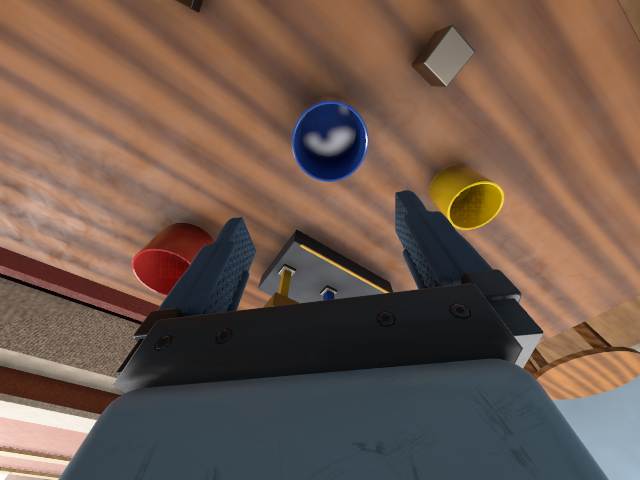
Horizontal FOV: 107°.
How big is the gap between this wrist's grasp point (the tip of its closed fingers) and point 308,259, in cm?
20.9

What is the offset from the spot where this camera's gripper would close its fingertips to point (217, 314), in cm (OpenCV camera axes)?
(-3.1, 3.3, -8.2)

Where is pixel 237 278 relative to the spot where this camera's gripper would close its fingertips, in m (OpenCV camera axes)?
(-0.046, 0.032, -0.021)

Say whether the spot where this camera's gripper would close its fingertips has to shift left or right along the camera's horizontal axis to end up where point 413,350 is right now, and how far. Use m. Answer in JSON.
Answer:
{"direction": "right", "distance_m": 0.020}

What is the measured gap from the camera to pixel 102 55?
24.8 cm

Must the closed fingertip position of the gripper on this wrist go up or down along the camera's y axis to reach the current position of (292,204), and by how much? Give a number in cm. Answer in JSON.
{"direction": "up", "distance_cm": 4.1}

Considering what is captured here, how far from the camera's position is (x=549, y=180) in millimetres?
322

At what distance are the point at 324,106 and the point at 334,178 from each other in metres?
0.09

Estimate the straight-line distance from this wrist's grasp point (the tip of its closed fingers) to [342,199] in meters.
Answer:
0.20

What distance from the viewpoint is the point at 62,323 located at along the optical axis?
1.12 m

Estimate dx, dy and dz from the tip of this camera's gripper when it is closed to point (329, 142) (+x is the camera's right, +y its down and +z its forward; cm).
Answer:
(1.2, -11.0, 14.0)

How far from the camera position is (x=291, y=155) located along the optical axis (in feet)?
1.00

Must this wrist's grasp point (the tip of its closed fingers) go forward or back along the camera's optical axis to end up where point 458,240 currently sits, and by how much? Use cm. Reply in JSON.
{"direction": "back", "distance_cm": 6.0}

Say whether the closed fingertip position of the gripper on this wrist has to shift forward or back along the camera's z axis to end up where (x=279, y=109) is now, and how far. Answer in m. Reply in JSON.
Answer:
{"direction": "forward", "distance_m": 0.122}

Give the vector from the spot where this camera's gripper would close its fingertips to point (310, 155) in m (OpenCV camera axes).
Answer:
(-0.012, -0.096, 0.146)

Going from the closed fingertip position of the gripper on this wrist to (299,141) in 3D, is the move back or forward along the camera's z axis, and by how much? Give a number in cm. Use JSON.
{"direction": "forward", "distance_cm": 12.8}

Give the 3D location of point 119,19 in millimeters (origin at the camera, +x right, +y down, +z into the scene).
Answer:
(-197, -217, 233)

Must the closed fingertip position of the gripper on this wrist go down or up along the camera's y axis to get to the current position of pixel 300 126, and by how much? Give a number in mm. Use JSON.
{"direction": "up", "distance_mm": 124}

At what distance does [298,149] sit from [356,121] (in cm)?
7.7

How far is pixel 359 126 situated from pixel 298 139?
0.231ft
